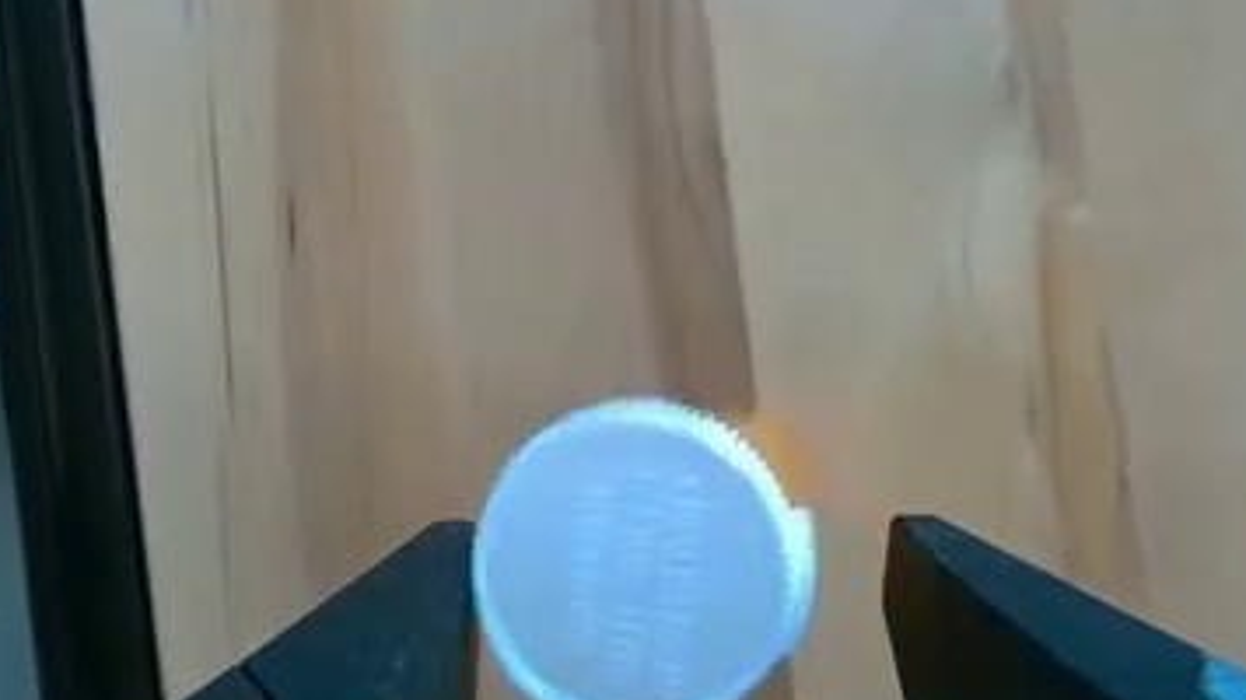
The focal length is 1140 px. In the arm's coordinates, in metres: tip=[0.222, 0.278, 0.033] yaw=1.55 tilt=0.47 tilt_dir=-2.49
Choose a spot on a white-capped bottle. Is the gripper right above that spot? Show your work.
White-capped bottle: pixel (642, 572)
Spot straight below the gripper: (703, 560)
Error right in the picture ≈ 0.000 m
Error up in the picture ≈ 0.003 m
Picture right, in the arm's axes = (cos(yaw), sin(yaw)) = (cos(1.55), sin(1.55)) = (0.021, 1.000)
Picture up, in the arm's axes = (-sin(yaw), cos(yaw)) = (-1.000, 0.021)
Move = error right × picture right + error up × picture up = 0.000 × (0.021, 1.000) + 0.003 × (-1.000, 0.021) = (-0.003, 0.000) m
New position = tip + move = (0.222, 0.278) + (-0.003, 0.000) = (0.219, 0.278) m
Distance to move = √((-0.003)² + 0.000²) = 0.003 m
Lined up (within 0.02 m)? 0.003 < 0.02, so yes
